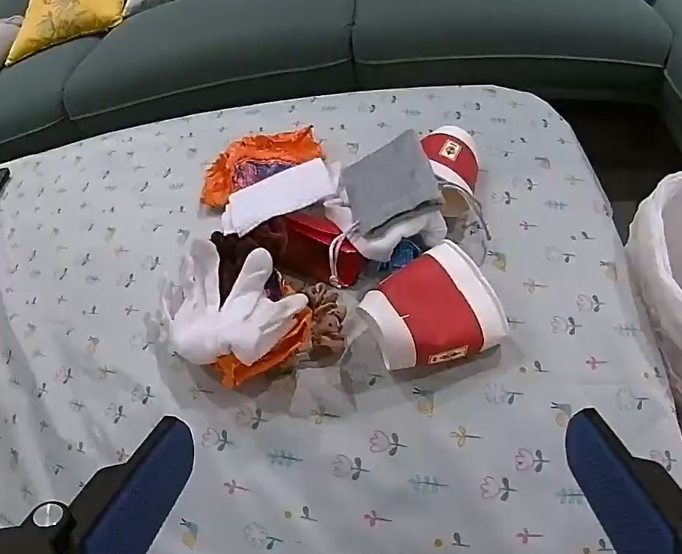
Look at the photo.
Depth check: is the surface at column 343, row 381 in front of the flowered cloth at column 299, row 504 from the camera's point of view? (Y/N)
N.
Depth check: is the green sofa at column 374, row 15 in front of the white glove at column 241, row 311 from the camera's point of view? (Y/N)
N.
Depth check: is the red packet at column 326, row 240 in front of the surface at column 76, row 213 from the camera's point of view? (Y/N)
Y.
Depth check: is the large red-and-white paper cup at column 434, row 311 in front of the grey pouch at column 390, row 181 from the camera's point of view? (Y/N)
Y.
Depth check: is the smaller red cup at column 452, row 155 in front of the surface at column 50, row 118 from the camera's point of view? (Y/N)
Y.
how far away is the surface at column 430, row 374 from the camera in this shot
I'd say 0.314 meters.
